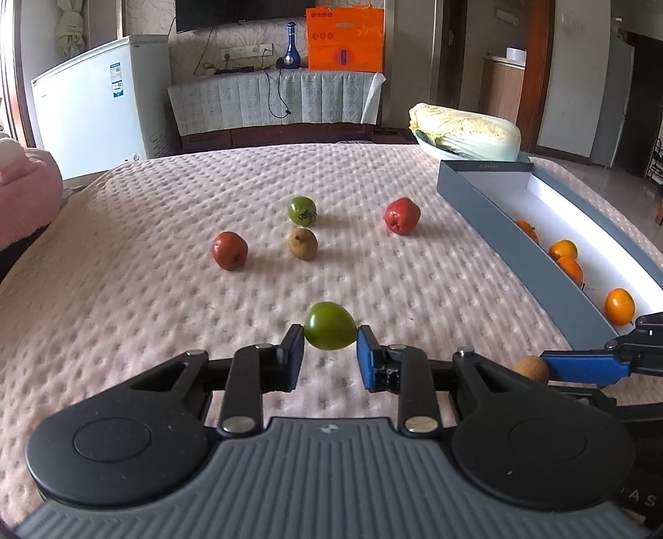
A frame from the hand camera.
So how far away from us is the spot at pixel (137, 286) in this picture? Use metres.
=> 0.235 meters
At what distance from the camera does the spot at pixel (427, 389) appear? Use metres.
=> 0.076 meters
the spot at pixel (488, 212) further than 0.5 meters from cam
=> No
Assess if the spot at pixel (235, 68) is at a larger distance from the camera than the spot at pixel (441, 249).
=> Yes
